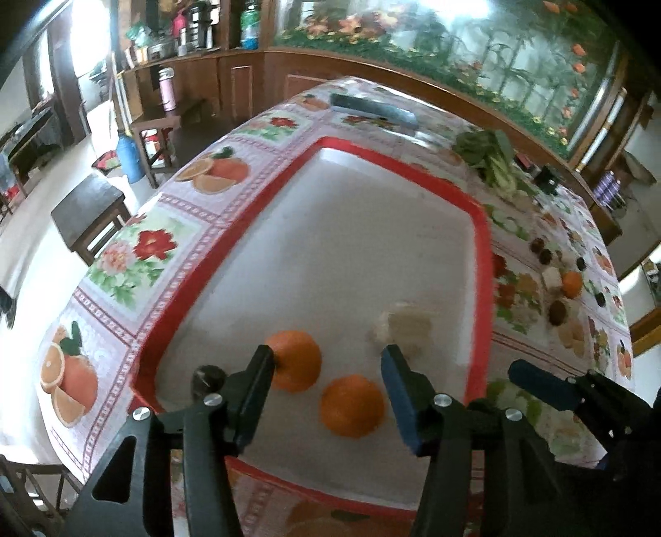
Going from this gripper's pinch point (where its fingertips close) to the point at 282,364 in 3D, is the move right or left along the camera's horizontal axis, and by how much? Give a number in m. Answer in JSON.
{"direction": "left", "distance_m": 0.023}

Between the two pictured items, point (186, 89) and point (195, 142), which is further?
point (186, 89)

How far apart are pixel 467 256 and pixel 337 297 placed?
5.80 inches

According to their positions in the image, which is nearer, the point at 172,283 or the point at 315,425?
the point at 315,425

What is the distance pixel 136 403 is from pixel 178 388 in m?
0.037

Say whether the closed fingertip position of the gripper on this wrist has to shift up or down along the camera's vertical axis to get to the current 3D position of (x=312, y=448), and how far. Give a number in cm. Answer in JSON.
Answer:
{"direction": "down", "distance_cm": 6.4}

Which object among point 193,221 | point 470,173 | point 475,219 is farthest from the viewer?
point 470,173

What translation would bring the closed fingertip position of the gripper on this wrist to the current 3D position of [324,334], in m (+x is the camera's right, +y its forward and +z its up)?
(-0.001, 0.038, 0.001)

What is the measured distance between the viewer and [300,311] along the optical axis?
174mm

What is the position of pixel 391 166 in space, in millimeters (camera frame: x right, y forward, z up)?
(71, 252, 130)

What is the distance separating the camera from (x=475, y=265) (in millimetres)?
216

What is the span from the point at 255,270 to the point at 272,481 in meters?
0.142

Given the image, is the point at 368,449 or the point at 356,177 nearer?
the point at 368,449

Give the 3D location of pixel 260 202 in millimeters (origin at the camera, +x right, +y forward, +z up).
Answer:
(-54, 194, 67)

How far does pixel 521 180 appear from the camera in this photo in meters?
0.376

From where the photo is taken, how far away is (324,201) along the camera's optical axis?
0.764 ft

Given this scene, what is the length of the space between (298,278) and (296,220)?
0.059 metres

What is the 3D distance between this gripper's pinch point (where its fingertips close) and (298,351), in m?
0.015

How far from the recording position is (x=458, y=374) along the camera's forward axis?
0.166 m

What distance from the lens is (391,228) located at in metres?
0.230

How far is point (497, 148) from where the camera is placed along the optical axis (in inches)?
12.98

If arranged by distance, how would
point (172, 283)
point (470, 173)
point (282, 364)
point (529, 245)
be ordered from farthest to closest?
point (470, 173) → point (529, 245) → point (172, 283) → point (282, 364)

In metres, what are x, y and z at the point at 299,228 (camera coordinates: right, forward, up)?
(-0.023, 0.212, 0.048)

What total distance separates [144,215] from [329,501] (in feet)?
0.863

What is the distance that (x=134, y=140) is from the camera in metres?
0.981

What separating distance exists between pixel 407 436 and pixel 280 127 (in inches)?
13.99

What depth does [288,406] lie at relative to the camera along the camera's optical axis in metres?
0.141
